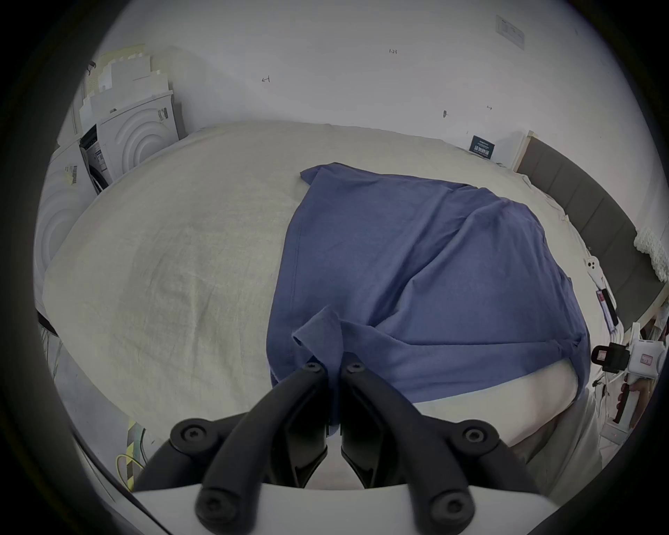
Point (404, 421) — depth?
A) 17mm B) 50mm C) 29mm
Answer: B
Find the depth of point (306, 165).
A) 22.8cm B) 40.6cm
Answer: B
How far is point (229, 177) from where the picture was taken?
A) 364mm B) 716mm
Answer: A
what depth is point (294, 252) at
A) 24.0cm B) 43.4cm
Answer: A
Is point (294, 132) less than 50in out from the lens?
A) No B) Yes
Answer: B
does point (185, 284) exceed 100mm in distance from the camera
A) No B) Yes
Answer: B
